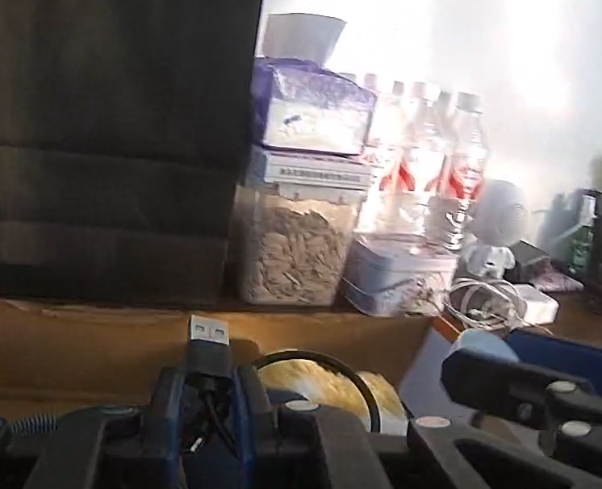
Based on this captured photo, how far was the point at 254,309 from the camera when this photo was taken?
0.555m

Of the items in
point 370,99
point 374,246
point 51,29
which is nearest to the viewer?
point 51,29

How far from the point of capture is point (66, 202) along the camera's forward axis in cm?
47.6

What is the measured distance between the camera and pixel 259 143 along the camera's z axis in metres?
0.500

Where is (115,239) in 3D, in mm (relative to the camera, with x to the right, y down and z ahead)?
(-158, -4, 499)

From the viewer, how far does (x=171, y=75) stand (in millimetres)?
473

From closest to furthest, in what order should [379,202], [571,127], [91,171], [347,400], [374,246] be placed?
1. [347,400]
2. [91,171]
3. [374,246]
4. [379,202]
5. [571,127]

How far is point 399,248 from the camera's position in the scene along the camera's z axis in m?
0.616

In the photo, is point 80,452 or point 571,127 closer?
point 80,452

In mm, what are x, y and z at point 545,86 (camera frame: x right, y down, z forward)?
(336, -207, 748)

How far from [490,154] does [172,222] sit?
0.440 m

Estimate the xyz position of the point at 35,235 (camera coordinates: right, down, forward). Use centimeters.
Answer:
(-22.3, -0.7, 47.4)

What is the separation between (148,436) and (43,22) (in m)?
0.435

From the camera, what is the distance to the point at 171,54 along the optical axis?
0.468 meters

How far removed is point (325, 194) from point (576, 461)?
41.8 cm

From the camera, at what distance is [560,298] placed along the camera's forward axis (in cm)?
75.8

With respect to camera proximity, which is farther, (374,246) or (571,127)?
(571,127)

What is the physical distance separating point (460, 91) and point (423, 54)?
0.062 m

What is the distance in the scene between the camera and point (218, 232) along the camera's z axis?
1.725ft

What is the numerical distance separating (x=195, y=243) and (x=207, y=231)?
1.5 cm

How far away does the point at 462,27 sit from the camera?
0.675m

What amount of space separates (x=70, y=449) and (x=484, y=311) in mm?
602

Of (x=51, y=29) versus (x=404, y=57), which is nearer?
(x=51, y=29)
